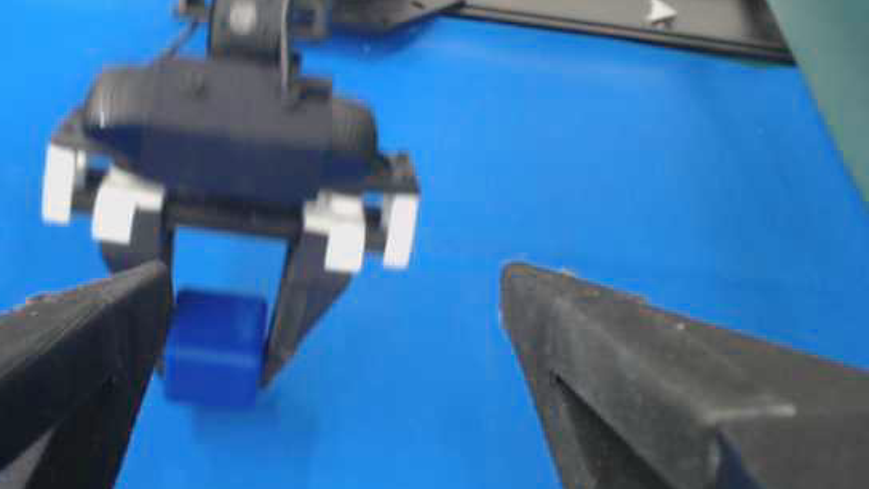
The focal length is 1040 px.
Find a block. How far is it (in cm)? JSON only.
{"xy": [211, 352], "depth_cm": 40.4}
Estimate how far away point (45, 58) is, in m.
0.661
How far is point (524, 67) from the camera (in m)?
0.741
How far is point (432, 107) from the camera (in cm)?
68.9
